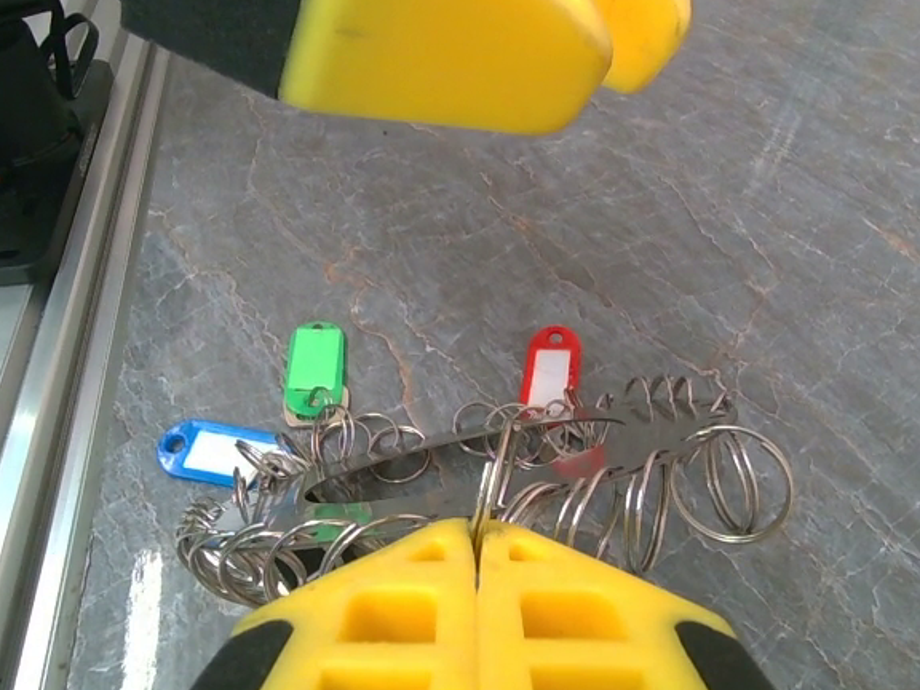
**Question:** Judging by the image, how wide do you think the green tag near (313, 384) is in mm? Reply in plain English.
**Answer:** Close to 21 mm.

**Question:** Depth of the green tag near (313, 384) from the viewer in mm? Reply in plain English.
**Answer:** Close to 238 mm.

**Question:** At what distance from the camera does the blue-tagged key appear in mm? Reply in plain English.
**Answer:** About 220 mm.

